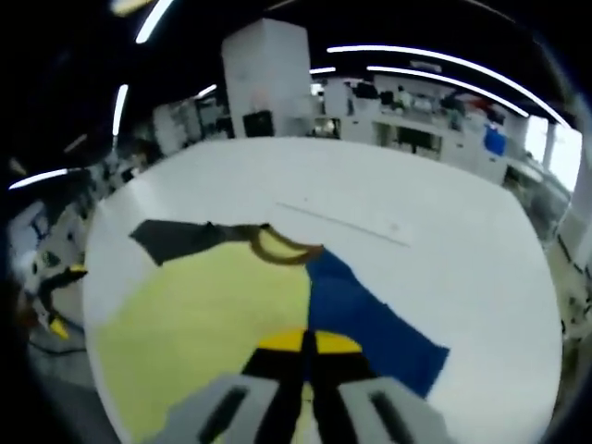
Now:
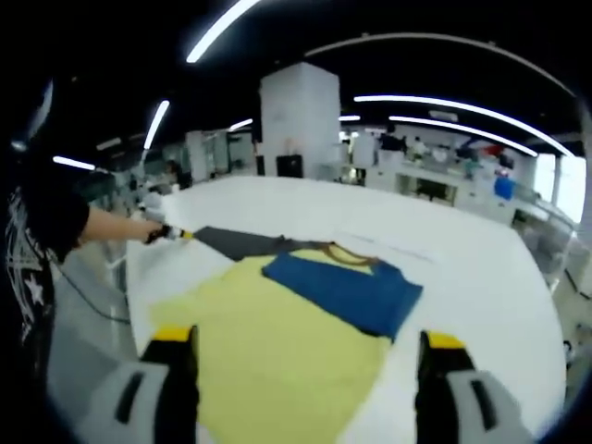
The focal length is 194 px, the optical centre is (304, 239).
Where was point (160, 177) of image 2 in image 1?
[131, 159]
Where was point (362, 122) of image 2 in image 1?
[336, 73]
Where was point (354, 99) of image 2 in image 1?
[327, 50]
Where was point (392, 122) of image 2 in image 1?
[370, 72]
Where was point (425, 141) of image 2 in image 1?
[409, 91]
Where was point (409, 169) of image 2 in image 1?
[388, 118]
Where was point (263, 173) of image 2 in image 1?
[232, 135]
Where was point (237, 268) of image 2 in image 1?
[157, 277]
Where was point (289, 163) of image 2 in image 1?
[257, 120]
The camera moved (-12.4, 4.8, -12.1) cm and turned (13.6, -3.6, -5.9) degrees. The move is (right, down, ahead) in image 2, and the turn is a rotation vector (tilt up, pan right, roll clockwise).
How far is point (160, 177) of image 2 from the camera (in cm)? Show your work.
Same point in image 1: (131, 159)
Lens distortion: too large to triangulate
Depth: about 396.0 cm
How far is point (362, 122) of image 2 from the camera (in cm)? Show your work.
Same point in image 1: (336, 73)
Lens distortion: too large to triangulate
Depth: about 543.2 cm
